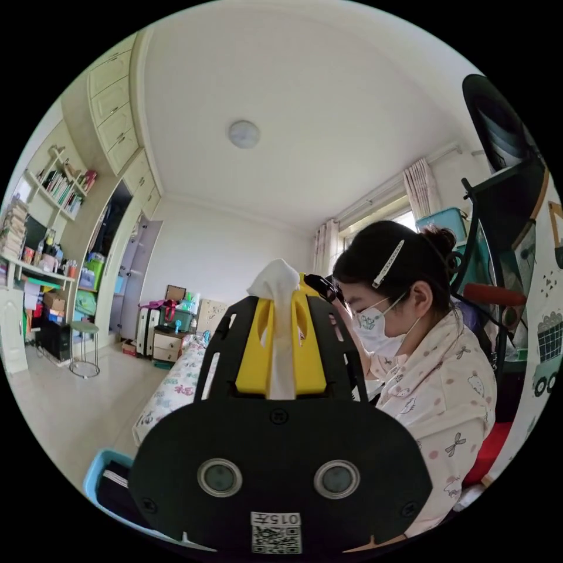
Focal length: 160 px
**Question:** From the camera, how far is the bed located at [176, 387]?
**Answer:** Around 85.5 cm.

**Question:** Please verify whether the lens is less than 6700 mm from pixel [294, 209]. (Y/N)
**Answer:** Y.

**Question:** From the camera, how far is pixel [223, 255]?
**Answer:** Around 351.8 cm.

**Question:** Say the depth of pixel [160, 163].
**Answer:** Around 209.3 cm.

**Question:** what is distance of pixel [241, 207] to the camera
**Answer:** Around 359.9 cm.

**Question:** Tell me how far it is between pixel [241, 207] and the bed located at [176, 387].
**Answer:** Around 378.6 cm.

